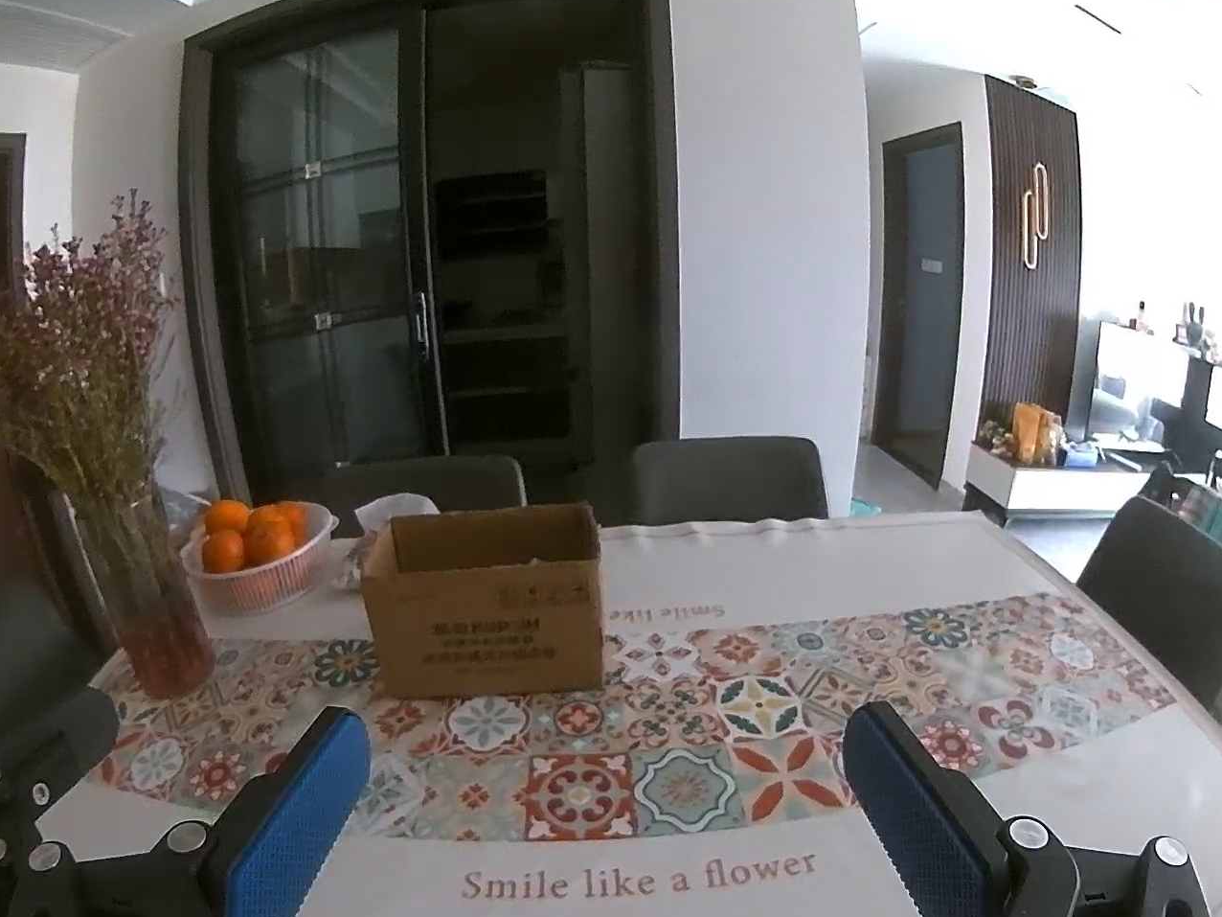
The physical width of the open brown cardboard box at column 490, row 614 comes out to 23.1 cm.
